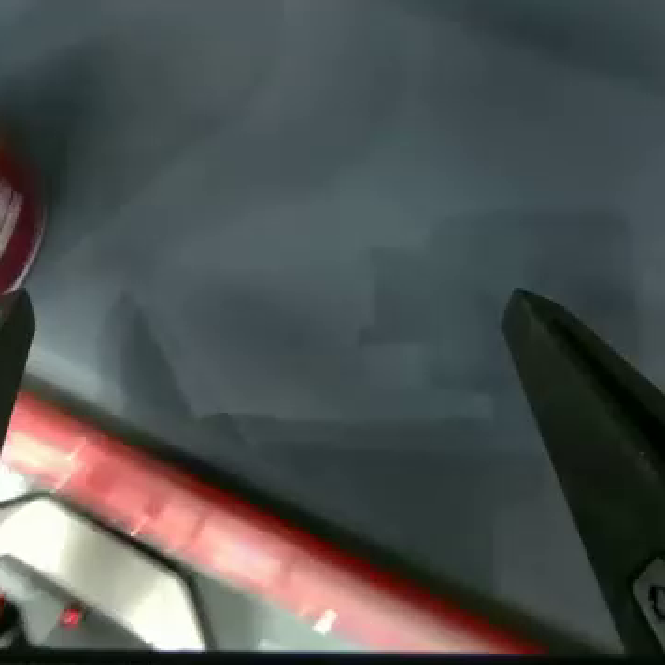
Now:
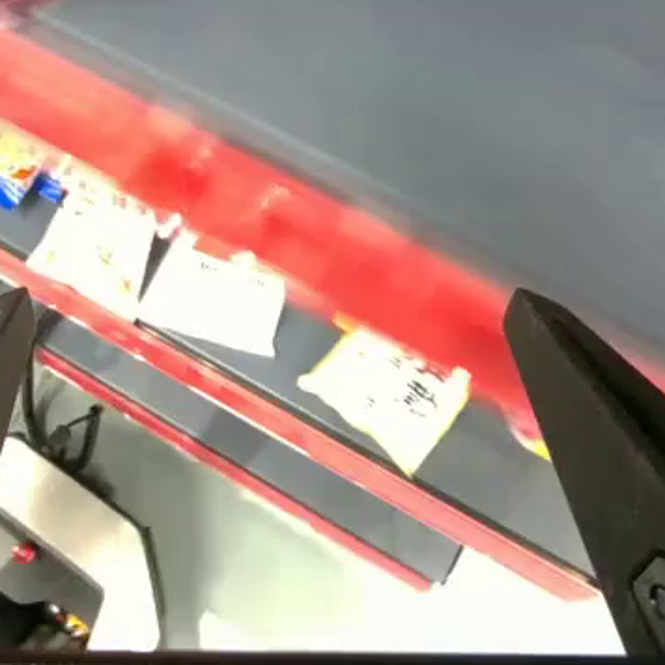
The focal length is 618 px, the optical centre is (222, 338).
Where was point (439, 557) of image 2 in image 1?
hidden
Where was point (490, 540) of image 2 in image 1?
hidden
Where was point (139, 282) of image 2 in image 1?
hidden
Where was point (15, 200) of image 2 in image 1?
hidden
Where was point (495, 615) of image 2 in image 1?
hidden
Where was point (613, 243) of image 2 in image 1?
out of view
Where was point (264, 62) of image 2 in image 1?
[224, 381]
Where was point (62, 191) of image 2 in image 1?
hidden
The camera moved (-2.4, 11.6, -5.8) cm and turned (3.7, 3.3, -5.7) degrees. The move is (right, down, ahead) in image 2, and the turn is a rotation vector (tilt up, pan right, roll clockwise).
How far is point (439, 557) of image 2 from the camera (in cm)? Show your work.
In image 1: hidden, so can't triangulate
Estimated depth ≈ 94.9 cm
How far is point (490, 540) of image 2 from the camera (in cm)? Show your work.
In image 1: hidden, so can't triangulate
Estimated depth ≈ 58.4 cm
